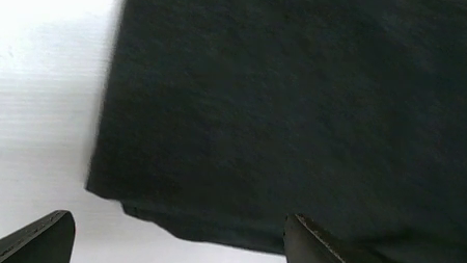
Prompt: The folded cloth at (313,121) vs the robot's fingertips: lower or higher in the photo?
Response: higher

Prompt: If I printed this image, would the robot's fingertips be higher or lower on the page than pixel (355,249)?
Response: higher

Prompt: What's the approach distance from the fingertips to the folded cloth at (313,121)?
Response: about 0.162 metres

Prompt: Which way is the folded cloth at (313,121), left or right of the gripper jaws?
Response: right

